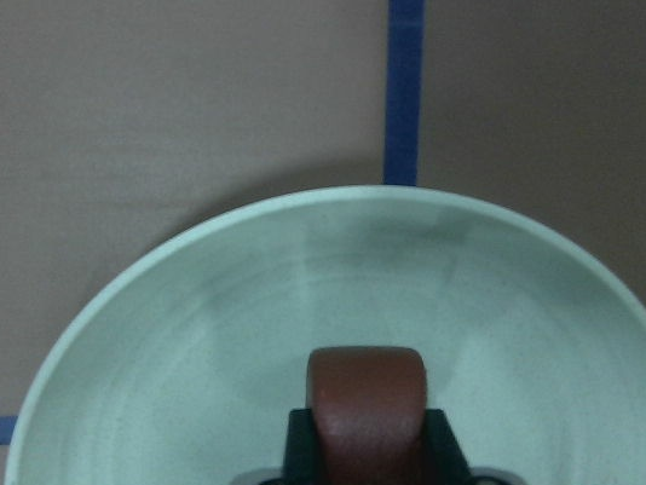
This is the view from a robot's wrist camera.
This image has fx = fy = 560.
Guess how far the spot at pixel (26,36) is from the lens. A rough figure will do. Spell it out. Six inches.
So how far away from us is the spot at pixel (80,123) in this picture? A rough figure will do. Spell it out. Six inches.
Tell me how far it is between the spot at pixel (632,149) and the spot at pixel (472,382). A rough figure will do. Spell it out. Three inches.
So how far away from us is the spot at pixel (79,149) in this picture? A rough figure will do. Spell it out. Six inches.
